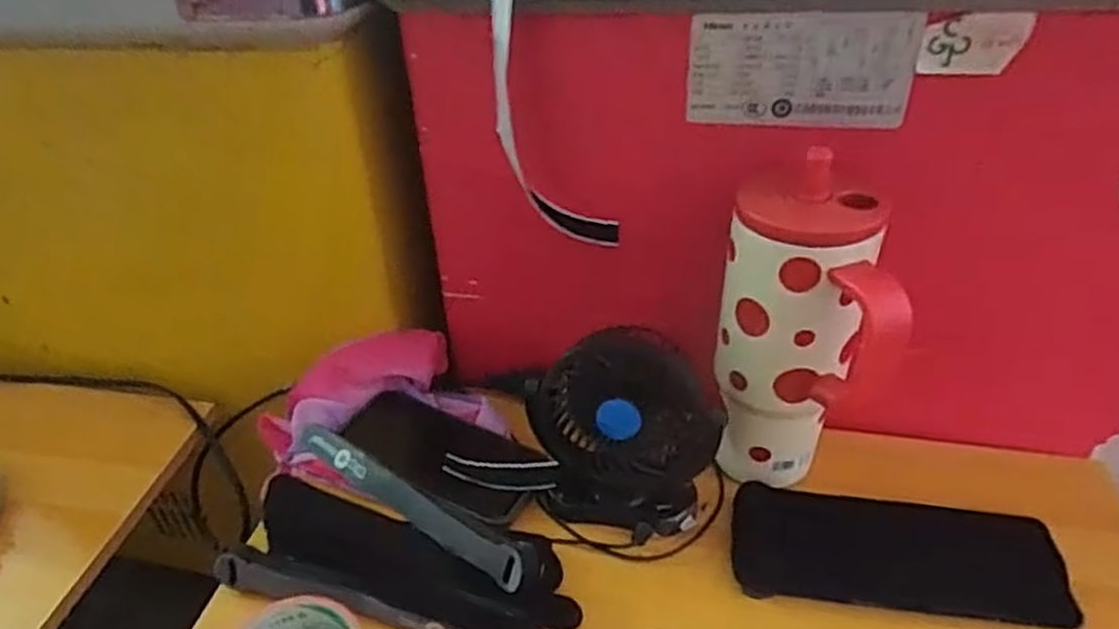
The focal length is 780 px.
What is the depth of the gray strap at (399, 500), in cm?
50.8
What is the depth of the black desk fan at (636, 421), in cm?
52.5
